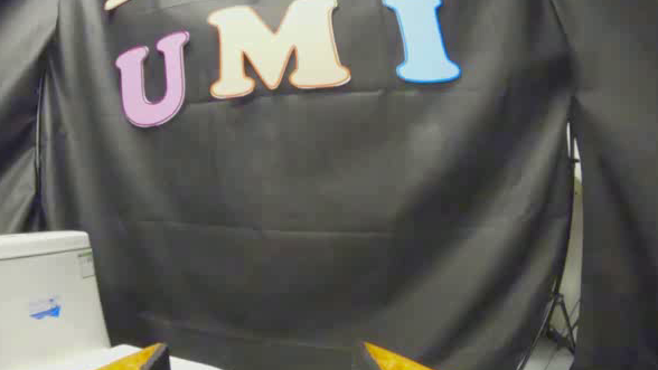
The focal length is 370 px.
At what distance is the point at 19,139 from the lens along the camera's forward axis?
805 millimetres

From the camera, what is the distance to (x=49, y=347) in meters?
0.515

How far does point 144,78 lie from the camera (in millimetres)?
946

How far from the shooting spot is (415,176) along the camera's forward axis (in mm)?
808

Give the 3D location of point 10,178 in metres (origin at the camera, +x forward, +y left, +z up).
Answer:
(0.760, 0.901, 0.043)

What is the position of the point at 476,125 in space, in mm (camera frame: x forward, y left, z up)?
(775, -335, 155)

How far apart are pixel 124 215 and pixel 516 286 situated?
43.38 inches

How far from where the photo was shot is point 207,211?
92.0cm

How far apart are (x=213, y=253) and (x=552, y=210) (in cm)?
87.0

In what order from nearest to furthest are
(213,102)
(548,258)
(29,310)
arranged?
(29,310) < (548,258) < (213,102)

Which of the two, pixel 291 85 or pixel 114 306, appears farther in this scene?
pixel 114 306

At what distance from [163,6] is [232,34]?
12.50 inches

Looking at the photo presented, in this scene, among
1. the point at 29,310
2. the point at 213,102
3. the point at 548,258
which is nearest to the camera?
the point at 29,310

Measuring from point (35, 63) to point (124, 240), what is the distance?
0.773 metres

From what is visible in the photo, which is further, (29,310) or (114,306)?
(114,306)

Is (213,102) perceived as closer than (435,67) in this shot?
No

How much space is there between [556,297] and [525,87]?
0.592 metres

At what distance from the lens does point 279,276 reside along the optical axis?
882 millimetres

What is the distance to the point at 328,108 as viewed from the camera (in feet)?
2.774

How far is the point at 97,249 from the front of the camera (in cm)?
95.8

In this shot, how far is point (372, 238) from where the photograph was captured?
32.92 inches

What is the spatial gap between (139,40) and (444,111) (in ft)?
2.984

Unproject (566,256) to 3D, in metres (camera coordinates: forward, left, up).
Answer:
(0.782, -0.621, -0.191)
